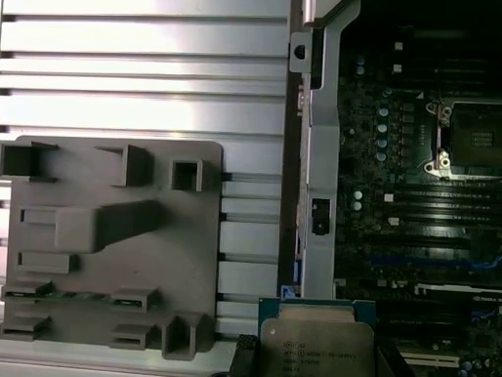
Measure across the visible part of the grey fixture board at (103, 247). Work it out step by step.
Real size ≈ 21.5 cm
Edge pixels: (9, 245), (217, 251)
Apparent size = √((217 - 9)² + (251 - 245)²) = 208 px
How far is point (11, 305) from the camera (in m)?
0.39
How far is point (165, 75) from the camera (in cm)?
39.2
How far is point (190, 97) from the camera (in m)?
0.39
